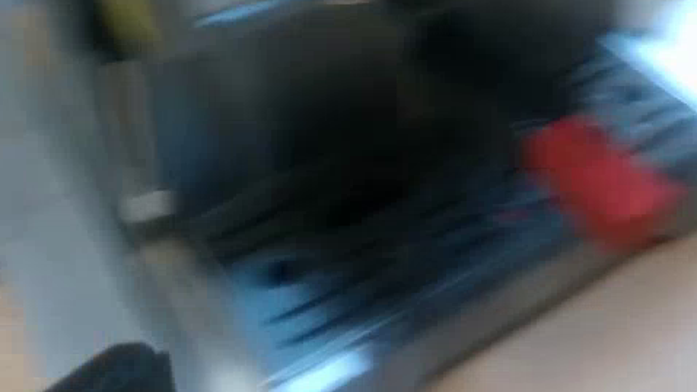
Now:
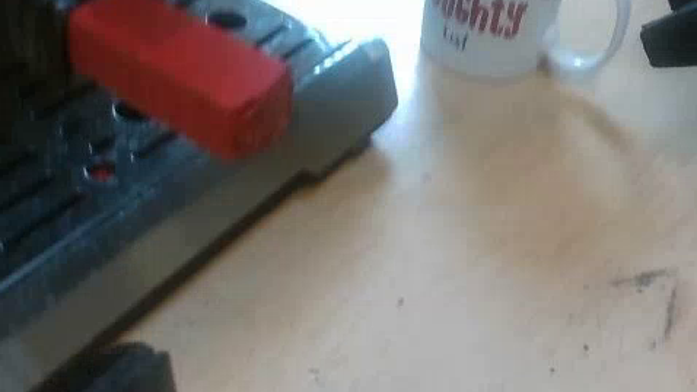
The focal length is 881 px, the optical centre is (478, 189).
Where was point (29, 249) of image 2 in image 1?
[454, 263]
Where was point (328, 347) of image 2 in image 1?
[655, 387]
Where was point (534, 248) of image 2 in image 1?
out of view
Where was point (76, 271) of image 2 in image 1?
[481, 286]
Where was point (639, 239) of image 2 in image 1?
out of view
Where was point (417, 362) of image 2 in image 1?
out of view
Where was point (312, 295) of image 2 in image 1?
[650, 339]
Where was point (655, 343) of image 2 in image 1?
out of view
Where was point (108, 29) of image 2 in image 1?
[545, 155]
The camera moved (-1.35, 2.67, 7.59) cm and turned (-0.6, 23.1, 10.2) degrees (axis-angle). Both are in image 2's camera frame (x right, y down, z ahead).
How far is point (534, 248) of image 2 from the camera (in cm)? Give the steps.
Same point in image 1: out of view, so can't triangulate
Depth by eye ~ 43.2 cm
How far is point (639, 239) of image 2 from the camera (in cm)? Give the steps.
Same point in image 1: out of view, so can't triangulate
Depth by eye ~ 44.9 cm
